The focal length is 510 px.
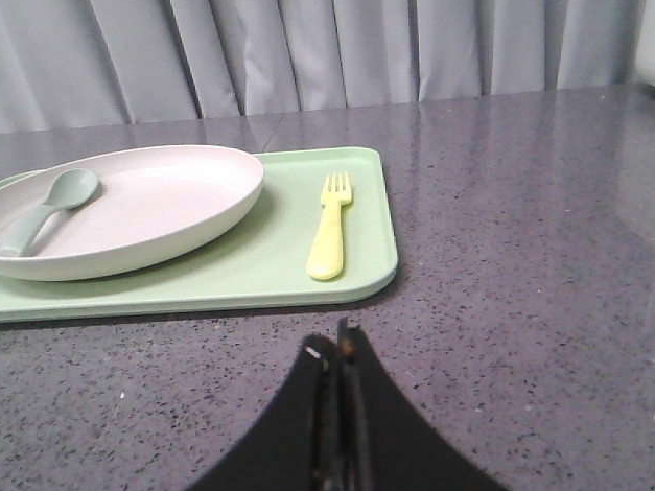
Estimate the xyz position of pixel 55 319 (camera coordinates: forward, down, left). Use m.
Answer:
(0.303, 0.043, 0.158)

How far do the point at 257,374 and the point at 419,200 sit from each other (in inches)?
8.70

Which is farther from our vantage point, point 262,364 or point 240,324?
point 240,324

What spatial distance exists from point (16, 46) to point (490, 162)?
2.194 feet

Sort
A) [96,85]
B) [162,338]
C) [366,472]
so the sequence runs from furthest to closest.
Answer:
[96,85]
[162,338]
[366,472]

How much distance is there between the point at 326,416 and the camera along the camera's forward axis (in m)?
0.081

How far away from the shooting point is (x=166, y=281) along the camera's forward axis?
32.6cm

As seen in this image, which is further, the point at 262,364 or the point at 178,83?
the point at 178,83

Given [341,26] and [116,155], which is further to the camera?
[341,26]

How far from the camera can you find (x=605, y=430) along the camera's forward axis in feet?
0.652

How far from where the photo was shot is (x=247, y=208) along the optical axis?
0.366 m

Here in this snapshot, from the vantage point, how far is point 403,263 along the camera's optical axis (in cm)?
32.3

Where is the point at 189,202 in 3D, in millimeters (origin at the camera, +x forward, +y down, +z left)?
(444, -38, 119)

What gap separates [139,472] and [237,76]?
0.635m

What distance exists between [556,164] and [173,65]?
0.529m

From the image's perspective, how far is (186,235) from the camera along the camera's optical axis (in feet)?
1.063

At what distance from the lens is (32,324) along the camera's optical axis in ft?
0.990

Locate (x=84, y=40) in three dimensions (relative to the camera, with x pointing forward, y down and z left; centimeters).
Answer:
(71.4, -28.6, 33.9)

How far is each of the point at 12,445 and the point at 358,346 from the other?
0.191m

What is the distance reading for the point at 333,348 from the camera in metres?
0.105

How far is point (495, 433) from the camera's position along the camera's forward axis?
7.97 inches

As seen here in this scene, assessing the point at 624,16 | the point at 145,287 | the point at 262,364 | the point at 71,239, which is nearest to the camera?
the point at 262,364

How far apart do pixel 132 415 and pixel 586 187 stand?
14.00 inches
